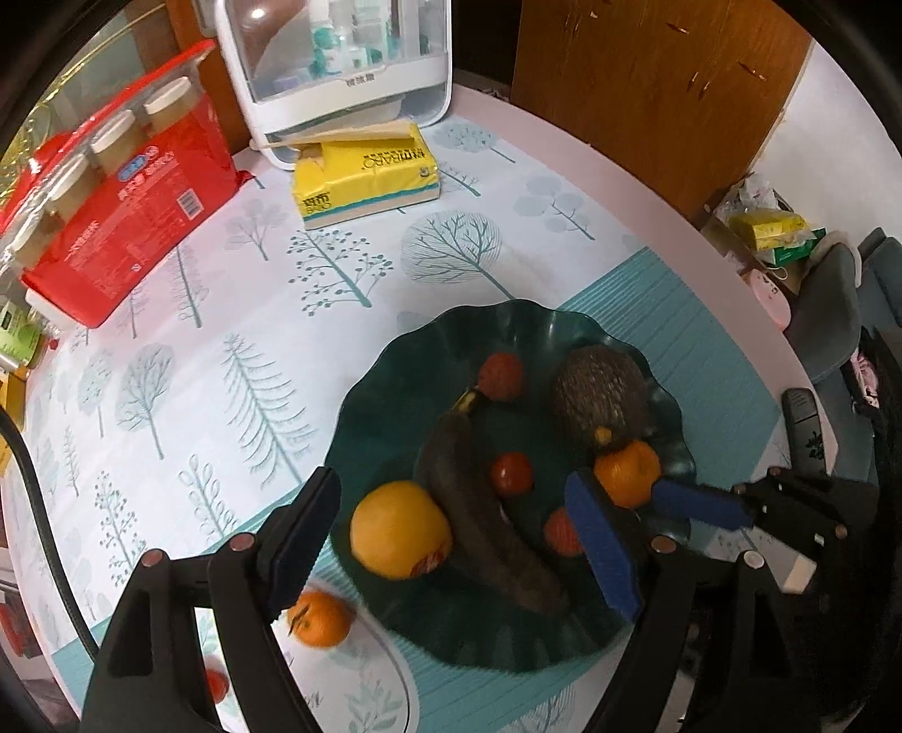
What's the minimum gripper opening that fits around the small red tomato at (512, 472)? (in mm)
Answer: Something like 23 mm.
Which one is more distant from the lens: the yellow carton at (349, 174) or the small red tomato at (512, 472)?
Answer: I think the yellow carton.
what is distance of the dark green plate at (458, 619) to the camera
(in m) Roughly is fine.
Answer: The depth is 0.17 m.
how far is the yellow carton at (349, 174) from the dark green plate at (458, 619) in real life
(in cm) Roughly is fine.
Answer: Looks like 34 cm.
